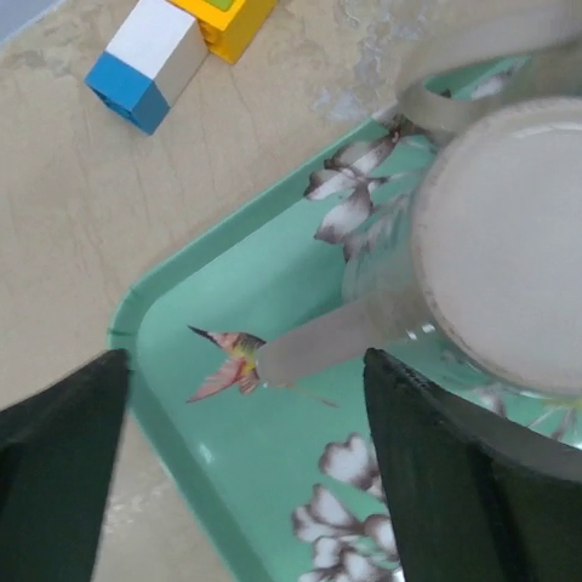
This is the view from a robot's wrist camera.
Looking at the handle at (536, 29), you'd find the gripper off to the left in this shot.
Vertical direction in the photo, the handle at (536, 29) to the green tray at (266, 454): down.
In this photo, the way the green tray at (266, 454) must go, left or right, to reach the handle at (536, 29) is right.
toward the handle at (536, 29), the camera-relative depth direction for the green tray at (266, 454): closer
